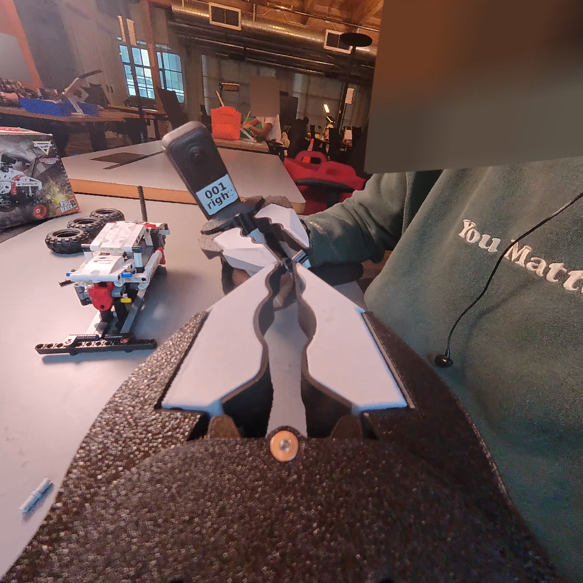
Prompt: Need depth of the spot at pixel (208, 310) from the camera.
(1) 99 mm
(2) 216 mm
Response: (1) 99 mm

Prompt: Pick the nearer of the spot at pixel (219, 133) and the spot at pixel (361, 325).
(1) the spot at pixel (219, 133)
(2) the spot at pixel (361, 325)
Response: (2) the spot at pixel (361, 325)

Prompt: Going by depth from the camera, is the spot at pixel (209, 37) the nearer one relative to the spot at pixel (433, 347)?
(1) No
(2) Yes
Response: (1) No

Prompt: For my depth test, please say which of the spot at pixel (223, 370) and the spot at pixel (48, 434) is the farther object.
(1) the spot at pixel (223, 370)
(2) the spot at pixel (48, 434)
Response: (2) the spot at pixel (48, 434)

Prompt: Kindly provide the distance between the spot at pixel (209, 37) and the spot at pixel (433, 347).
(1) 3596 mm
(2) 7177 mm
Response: (2) 7177 mm

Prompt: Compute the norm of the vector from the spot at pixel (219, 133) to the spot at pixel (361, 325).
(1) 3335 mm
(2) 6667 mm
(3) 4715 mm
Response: (1) 3335 mm

